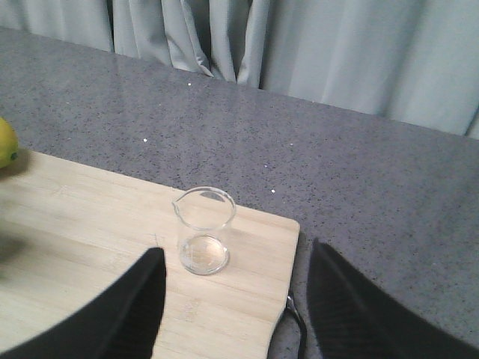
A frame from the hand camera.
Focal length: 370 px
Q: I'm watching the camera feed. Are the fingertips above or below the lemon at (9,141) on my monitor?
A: below
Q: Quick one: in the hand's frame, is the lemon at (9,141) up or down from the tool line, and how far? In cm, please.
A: down 3
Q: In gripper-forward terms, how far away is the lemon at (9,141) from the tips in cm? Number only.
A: 26
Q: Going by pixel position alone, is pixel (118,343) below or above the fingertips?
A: below
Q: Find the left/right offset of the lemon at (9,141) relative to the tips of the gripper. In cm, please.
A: left 23
